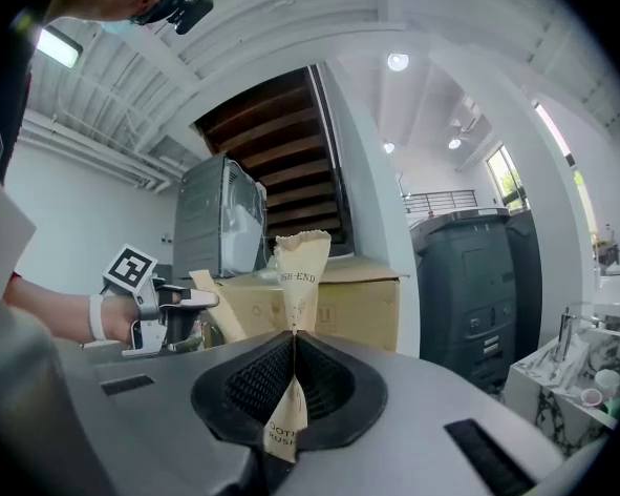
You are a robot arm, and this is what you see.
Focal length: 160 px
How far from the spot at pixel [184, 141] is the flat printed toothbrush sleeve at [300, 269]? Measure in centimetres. 212.8 centimetres.
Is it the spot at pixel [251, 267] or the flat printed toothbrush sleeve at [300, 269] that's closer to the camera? The flat printed toothbrush sleeve at [300, 269].
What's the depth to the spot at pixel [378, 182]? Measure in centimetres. 59.5 centimetres.
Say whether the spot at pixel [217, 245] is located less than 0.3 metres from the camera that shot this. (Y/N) N.
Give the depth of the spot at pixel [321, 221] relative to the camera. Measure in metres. 2.229 metres.
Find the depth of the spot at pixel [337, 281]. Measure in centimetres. 33.7 centimetres.
